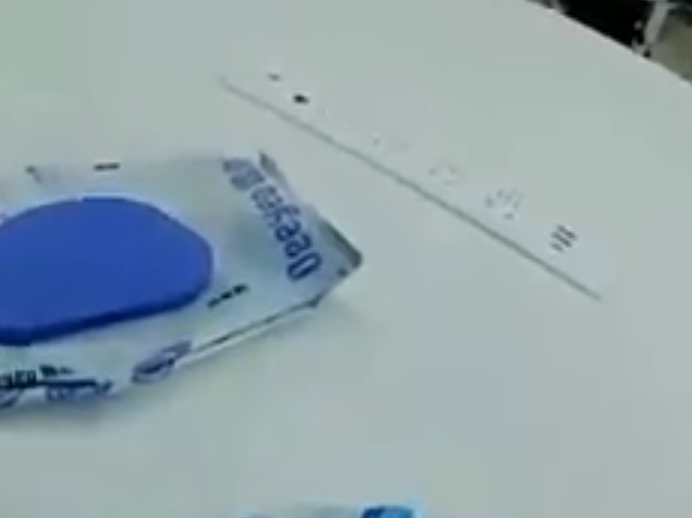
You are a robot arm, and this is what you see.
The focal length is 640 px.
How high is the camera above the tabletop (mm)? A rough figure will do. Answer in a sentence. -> It's 196 millimetres up.
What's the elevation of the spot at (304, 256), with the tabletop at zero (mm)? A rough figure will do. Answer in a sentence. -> It's 18 millimetres up.
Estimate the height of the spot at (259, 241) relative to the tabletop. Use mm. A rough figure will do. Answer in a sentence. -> It's 15 millimetres up.
